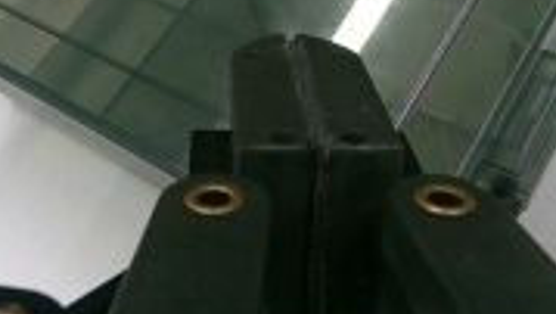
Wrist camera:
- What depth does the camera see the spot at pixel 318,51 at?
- 116 mm
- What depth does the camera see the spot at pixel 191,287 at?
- 65 mm
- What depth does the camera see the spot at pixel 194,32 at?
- 144 mm
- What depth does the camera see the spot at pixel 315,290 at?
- 93 mm
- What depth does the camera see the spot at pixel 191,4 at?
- 141 mm
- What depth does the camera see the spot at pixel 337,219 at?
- 89 mm
